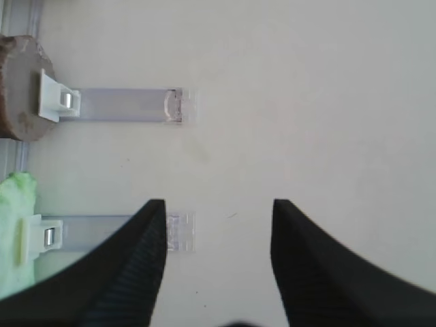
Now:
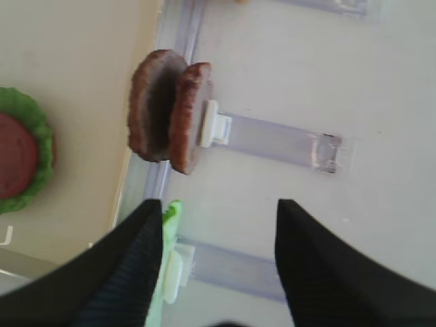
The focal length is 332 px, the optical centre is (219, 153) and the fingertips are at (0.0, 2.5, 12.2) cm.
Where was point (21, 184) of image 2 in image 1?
out of view
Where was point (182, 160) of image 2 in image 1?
[6, 120]
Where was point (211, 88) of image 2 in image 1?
[49, 65]
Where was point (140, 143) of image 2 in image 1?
out of view
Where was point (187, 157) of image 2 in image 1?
[9, 117]
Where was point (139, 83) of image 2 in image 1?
out of view
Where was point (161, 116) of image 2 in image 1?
out of view
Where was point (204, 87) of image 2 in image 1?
[26, 56]
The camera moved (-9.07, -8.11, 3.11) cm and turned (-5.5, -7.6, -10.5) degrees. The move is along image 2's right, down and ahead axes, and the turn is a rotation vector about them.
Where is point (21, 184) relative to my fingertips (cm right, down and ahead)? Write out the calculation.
Match in image 1: out of view, so can't triangulate
Depth ≈ 30.0 cm
Right of the camera ≈ -17.7 cm
Down from the camera ≈ 2.8 cm
Offset = (right, down, depth) − fingertips = (-17.7, 2.8, 30.0) − (0.0, 2.5, 12.2) = (-17.7, 0.3, 17.8) cm
Between the fingers? no
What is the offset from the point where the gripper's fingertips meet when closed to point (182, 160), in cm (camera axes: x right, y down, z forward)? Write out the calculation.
Match in image 1: (6, 120)
Lens distortion: small
Without the rotation = (6, 120) rotated by (5.5, 7.6, 10.5) degrees = (72, 58)
Parallax in x = 72 − 182 = -110 px
Pixels from centre = 72 − 219 = -147 px
Depth = (focal length × move right − pixels from centre × move ahead) / parallax = (332 × (-9.07) − (-147) × 3.11) / (-110) = (-3011.24 − (-457.17)) / (-110) = -2554.07 / (-110) = 23.2 cm
Right of the camera = (x − centre x) × depth / focal length = (182 − 219) × 23.2 / 332 = -2.6 cm
Down from the camera = (y − centre y) × depth / focal length = (160 − 153) × 23.2 / 332 = 0.5 cm
Offset = (right, down, depth) − fingertips = (-2.6, 0.5, 23.2) − (0.0, 2.5, 12.2) = (-2.6, -2.0, 11.0) cm
Between the fingers? no
